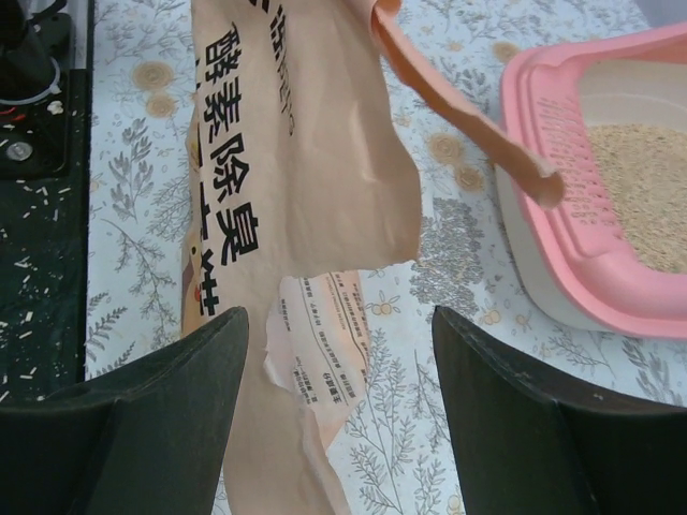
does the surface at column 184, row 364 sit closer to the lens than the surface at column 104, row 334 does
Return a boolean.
true
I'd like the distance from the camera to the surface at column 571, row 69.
36.4 centimetres
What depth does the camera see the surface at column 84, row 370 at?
30.5 centimetres
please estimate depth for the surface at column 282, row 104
14.5 centimetres
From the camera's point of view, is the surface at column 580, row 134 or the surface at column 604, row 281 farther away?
the surface at column 580, row 134
